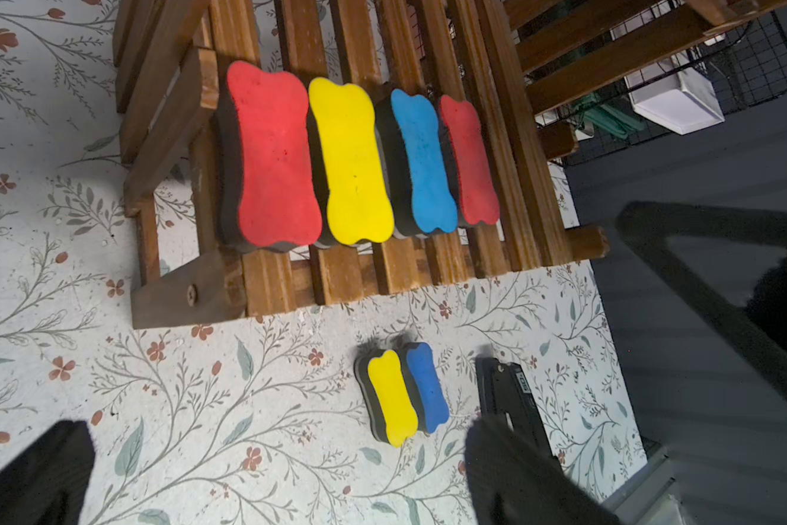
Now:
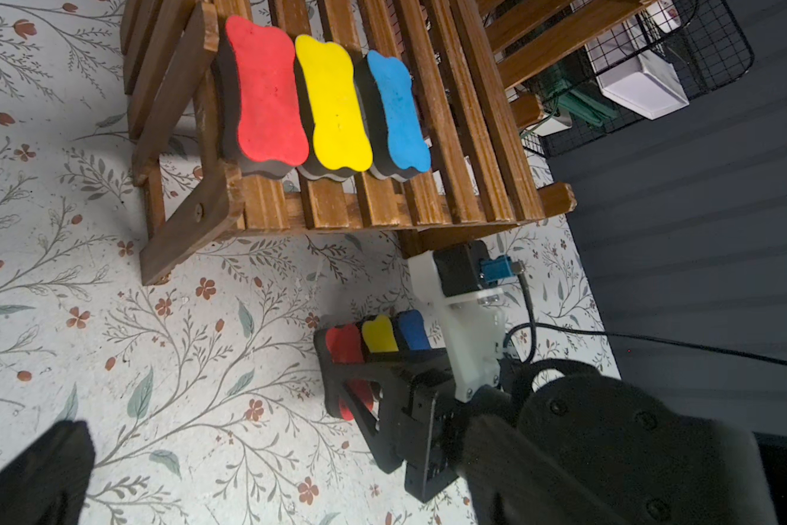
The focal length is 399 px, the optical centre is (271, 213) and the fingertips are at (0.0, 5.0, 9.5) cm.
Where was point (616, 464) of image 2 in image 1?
out of view
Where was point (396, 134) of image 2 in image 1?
[421, 191]
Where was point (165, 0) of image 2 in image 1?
[159, 26]
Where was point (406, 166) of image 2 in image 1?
[430, 228]
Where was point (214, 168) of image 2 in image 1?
[210, 251]
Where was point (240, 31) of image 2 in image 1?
[245, 81]
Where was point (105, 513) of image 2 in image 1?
out of view
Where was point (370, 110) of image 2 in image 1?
[392, 163]
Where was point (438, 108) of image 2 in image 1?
[464, 145]
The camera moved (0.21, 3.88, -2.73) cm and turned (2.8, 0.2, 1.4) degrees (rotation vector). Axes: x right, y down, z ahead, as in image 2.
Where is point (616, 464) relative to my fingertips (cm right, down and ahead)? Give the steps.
Same point in image 1: out of view, so can't triangulate
Estimated depth ≈ 13.6 cm
Right of the camera ≈ 11.8 cm
Down from the camera ≈ 8.0 cm
Offset = (right, down, depth) − fingertips = (11.8, 8.0, 13.6) − (0.0, 5.0, 9.5) = (11.8, 3.0, 4.1) cm
Would the fingertips close on that exact spot? no
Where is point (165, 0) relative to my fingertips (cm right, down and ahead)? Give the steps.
Same point in image 1: (159, 26)
Lens distortion: small
Without the rotation = (159, 26) rotated by (-2.8, -0.2, -1.4) degrees = (156, 52)
Shift in y = 52 − 0 = 52 px
Pixels from centre = 52 − 213 = -161 px
Depth = (focal length × move down − pixels from centre × move ahead) ÷ shift = (399 × 3.88 − (-161) × (-2.73)) ÷ 52 = (1548.12 − 439.53) ÷ 52 = 1108.59 ÷ 52 = 21.3 cm
Right of the camera ≈ -5.7 cm
Down from the camera ≈ -10.6 cm
Offset = (right, down, depth) − fingertips = (-5.7, -10.6, 21.3) − (0.0, 5.0, 9.5) = (-5.7, -15.6, 11.8) cm
Would the fingertips close on that exact spot? no
